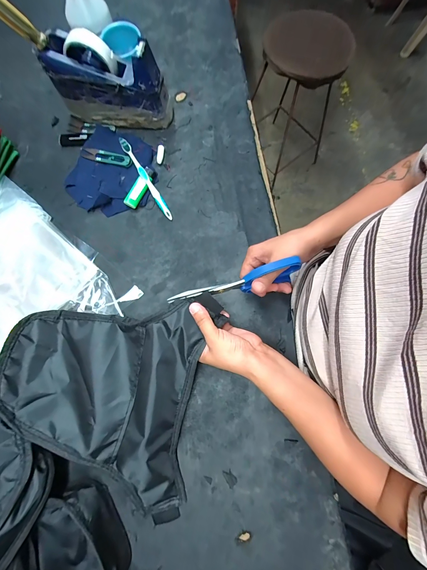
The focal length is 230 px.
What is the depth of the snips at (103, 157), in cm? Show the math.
Opposite edges: (80, 152), (131, 162)
Actual span ≈ 9.9 cm
Span in pixels = √((131 - 80)² + (162 - 152)²) = 52 px
Depth = focal length · actual span / span in pixels = 230 · 9.9 / 52 = 43.8 cm
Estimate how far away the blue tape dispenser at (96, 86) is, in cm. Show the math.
Opposite edges: (46, 31), (169, 124)
Actual span ≈ 28.1 cm
Span in pixels = √((169 - 46)² + (124 - 31)²) = 154 px
Depth = focal length · actual span / span in pixels = 230 · 28.1 / 154 = 42.0 cm
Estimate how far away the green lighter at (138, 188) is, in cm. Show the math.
Opposite edges: (151, 169), (128, 207)
Actual span ≈ 8.1 cm
Span in pixels = √((151 - 128)² + (207 - 169)²) = 44 px
Depth = focal length · actual span / span in pixels = 230 · 8.1 / 44 = 42.3 cm
